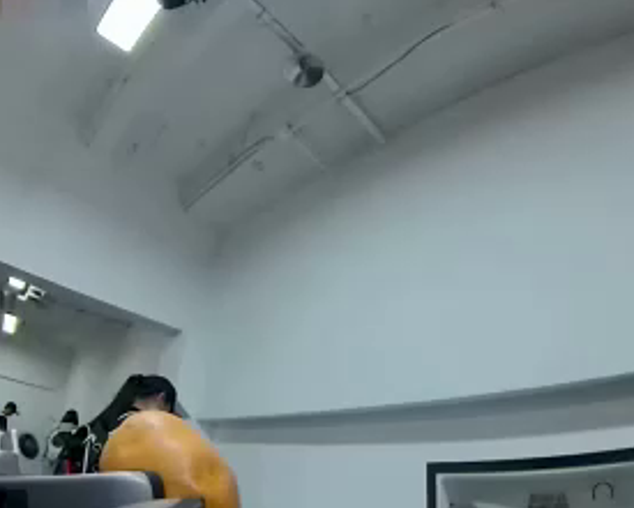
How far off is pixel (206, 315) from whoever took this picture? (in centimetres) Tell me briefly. About 266 centimetres.
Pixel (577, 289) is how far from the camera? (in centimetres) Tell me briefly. About 108 centimetres from the camera.
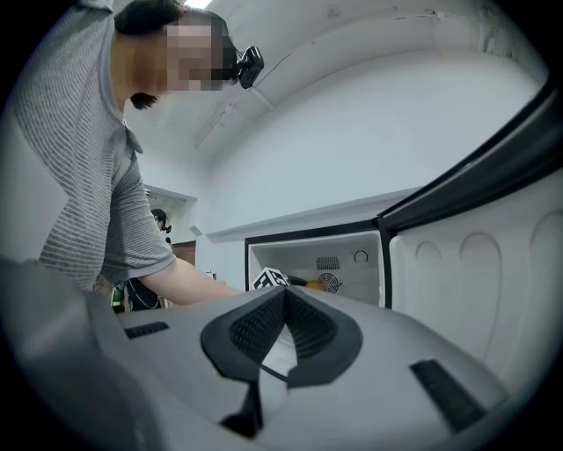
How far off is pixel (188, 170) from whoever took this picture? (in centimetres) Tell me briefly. About 202 centimetres.
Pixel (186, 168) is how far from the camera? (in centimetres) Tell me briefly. About 198 centimetres from the camera.
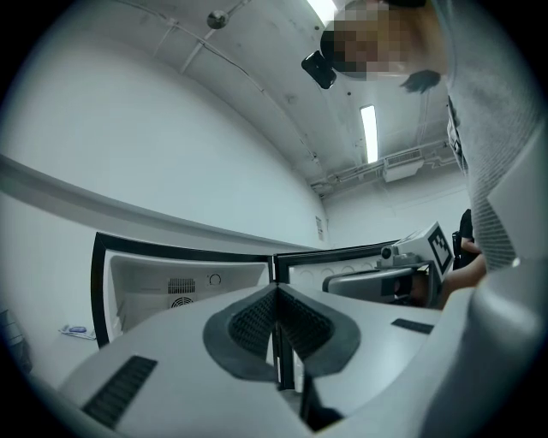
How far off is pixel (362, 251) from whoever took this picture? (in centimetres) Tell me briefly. About 33 centimetres.
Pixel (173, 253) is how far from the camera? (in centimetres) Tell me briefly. About 19 centimetres from the camera.
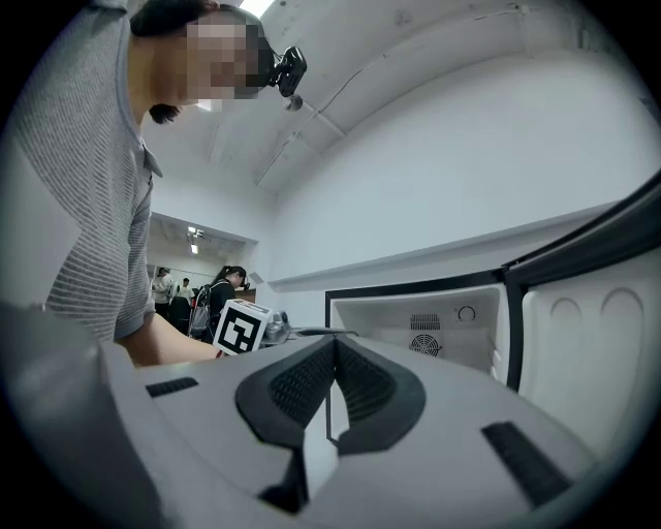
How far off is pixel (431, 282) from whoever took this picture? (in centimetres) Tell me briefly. About 25 centimetres.
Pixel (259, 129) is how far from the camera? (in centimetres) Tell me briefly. About 162 centimetres from the camera.
